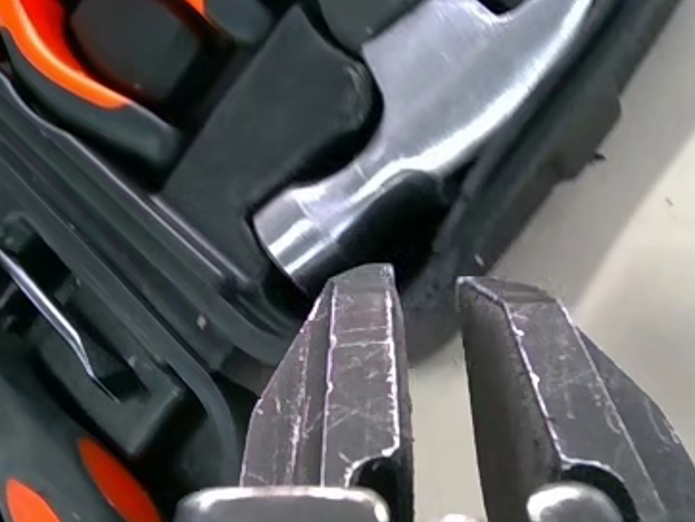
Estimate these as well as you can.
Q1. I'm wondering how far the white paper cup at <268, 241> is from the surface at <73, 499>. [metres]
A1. White paper cup not found

Q2. What is the depth value of the surface at <340, 52>? [metres]
A2. 0.160m

Q3. From the viewpoint of this shot, is the hammer at <442, 104> under 0.3m away? Answer yes or no.
A3. Yes

